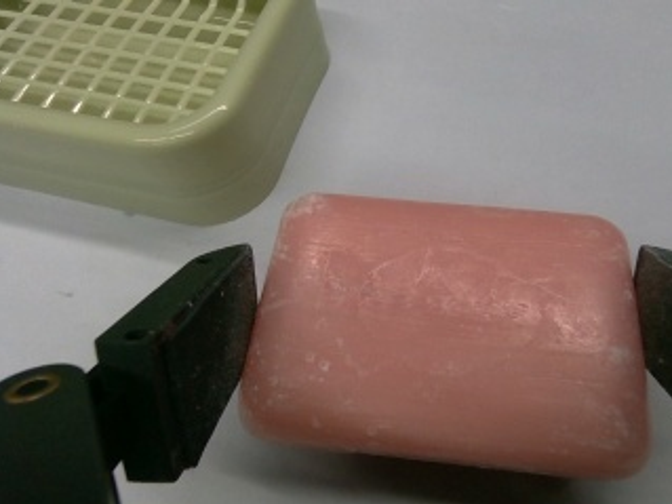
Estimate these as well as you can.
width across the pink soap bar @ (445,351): 46 mm
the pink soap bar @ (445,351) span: 68 mm
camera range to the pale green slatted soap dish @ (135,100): 132 mm
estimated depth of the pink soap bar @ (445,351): 77 mm
